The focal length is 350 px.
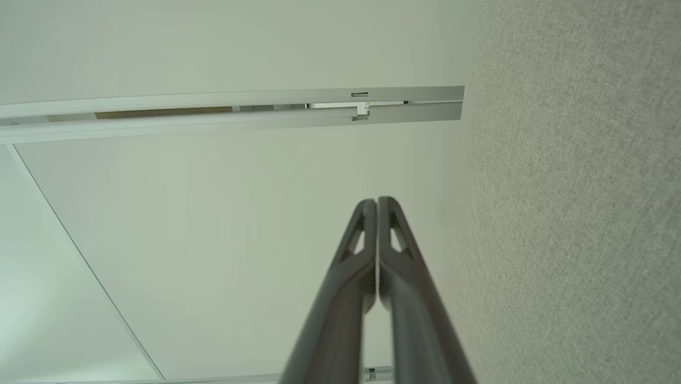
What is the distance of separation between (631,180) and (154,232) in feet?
3.19

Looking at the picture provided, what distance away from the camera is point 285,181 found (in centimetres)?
83.1

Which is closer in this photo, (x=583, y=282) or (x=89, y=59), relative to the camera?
(x=583, y=282)

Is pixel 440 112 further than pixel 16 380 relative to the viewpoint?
No

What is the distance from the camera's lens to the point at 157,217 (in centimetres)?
88.4

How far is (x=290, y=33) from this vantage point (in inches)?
25.60

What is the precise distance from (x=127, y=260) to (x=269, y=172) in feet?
1.56

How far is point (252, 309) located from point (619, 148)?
3.512ft

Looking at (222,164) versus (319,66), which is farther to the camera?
(222,164)

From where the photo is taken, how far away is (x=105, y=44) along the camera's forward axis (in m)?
0.67

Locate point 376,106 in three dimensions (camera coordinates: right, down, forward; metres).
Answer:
(0.078, -0.179, 0.722)

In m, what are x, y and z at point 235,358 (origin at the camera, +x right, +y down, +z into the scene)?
(-0.352, 0.564, 1.218)

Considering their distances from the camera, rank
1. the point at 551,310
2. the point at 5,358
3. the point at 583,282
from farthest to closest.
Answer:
the point at 5,358, the point at 551,310, the point at 583,282

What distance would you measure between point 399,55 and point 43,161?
0.81m

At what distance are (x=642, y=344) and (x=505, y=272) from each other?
0.446 ft

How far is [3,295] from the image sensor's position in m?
1.02

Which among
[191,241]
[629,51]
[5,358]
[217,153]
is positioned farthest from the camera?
[5,358]

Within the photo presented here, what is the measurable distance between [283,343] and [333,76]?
0.89m

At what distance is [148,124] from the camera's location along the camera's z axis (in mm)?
732

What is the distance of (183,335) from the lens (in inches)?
44.69

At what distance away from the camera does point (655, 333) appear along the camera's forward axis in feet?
0.47

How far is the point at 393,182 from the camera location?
0.82 m

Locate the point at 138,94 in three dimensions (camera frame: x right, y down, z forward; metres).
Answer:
(-0.407, -0.199, 0.722)
